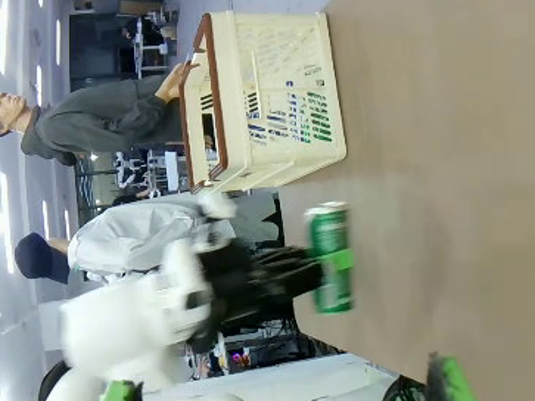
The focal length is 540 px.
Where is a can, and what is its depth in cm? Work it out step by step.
Pixel: (329, 238)
Opposite edges: (326, 204), (330, 313)
Apparent size = sqrt((330 - 326)^2 + (313 - 204)^2) = 109 px
Actual size ≈ 13.6 cm
Depth = focal length * actual size / apparent size = 540 * 13.6 / 109 = 67.4 cm
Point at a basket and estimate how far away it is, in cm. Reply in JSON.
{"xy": [260, 111], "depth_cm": 78.9}
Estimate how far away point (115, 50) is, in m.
5.518
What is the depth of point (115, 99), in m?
1.903
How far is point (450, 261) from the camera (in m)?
0.600
